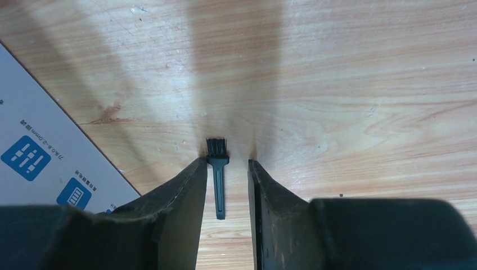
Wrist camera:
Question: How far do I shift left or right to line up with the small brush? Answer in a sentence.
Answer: The lateral shift required before the jaws line up with the small brush is 5 millimeters left.

